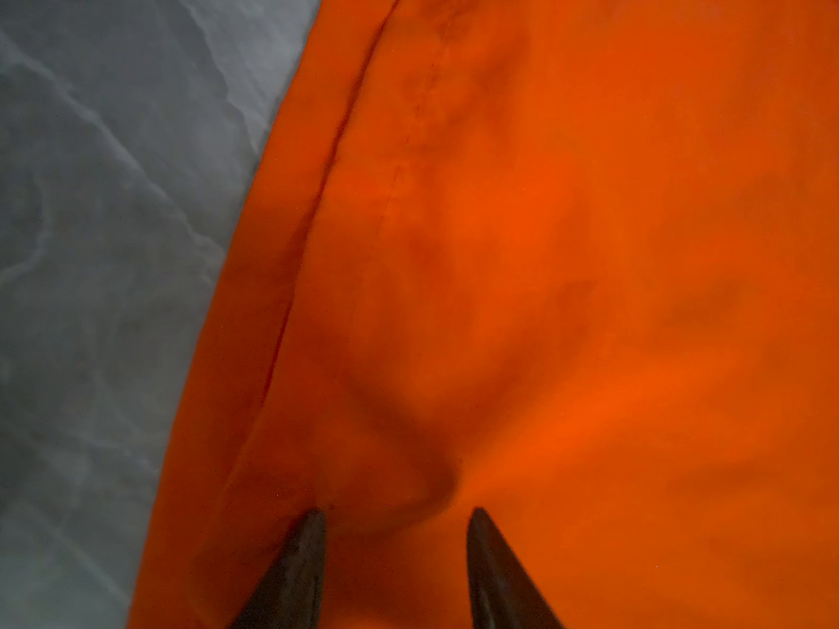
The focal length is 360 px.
Q1. pointing line of jaws within 3 cm of the orange cloth @ (574, 304)
A1. Nope

Q2. Measured only along the gripper's pointing direction, how far away from the fingertips is the orange cloth @ (574, 304)?
A2. 3.6 cm

